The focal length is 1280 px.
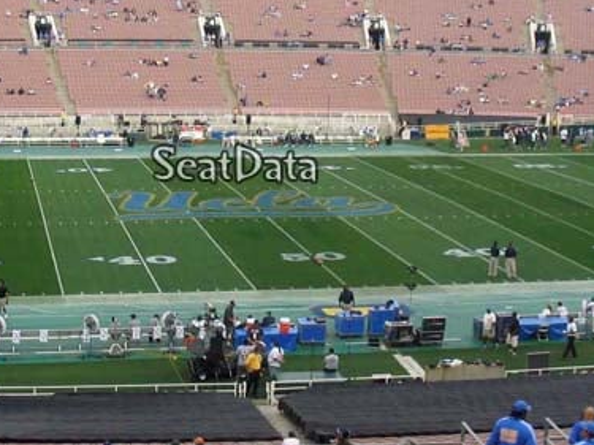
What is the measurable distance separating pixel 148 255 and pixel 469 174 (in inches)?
719

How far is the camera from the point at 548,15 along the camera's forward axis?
74756 mm

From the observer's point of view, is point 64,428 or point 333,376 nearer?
point 64,428

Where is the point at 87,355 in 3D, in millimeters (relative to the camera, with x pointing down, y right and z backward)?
(2726, -4288, -26128)

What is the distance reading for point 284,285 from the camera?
3150cm

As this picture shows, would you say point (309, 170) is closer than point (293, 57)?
Yes

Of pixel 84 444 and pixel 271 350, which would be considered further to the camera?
pixel 271 350

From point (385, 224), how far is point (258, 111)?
25.0 meters

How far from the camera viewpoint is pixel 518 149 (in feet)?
184

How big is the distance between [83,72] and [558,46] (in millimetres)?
26651

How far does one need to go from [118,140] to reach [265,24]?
722 inches

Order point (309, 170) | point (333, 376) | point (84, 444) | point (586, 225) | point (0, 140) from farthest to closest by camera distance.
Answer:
1. point (0, 140)
2. point (309, 170)
3. point (586, 225)
4. point (333, 376)
5. point (84, 444)

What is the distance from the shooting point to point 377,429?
18.1m

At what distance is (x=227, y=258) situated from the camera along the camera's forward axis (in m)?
34.1

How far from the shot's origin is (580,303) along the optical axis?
1212 inches

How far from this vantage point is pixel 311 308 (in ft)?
97.0

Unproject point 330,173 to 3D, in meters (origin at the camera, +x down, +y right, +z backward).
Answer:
(-1.87, 1.26, -48.62)

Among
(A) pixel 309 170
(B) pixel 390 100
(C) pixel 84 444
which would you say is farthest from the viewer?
(B) pixel 390 100

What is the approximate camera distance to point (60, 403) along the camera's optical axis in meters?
21.2

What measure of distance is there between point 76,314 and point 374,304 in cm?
693

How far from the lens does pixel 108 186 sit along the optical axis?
1754 inches

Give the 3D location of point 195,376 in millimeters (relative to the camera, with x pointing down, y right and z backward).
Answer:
(2953, -1956, -24660)

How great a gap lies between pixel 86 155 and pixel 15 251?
18.1 meters
